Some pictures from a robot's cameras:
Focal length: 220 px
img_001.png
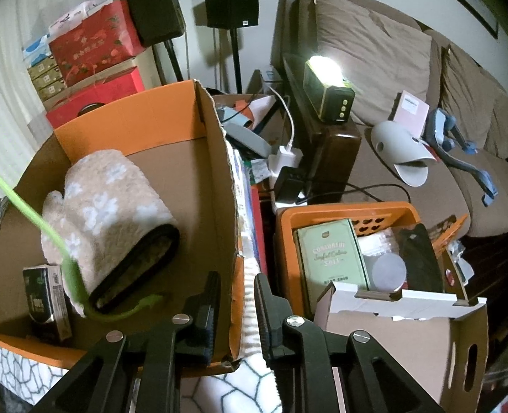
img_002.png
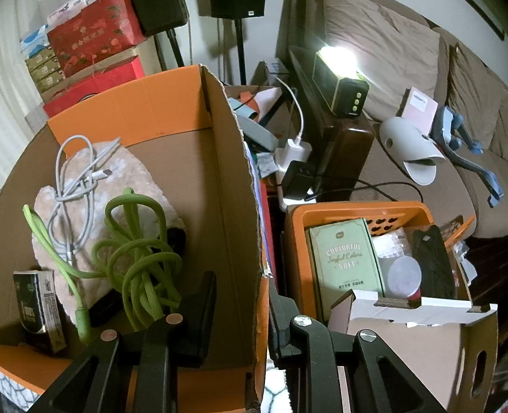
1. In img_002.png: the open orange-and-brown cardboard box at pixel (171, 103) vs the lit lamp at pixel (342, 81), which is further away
The lit lamp
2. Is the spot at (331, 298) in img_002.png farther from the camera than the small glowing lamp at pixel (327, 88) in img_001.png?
No
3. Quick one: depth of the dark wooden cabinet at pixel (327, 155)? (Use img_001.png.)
372 millimeters
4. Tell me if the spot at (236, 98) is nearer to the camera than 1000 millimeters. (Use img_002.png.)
Yes
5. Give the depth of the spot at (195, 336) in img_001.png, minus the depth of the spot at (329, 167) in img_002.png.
-310 millimeters
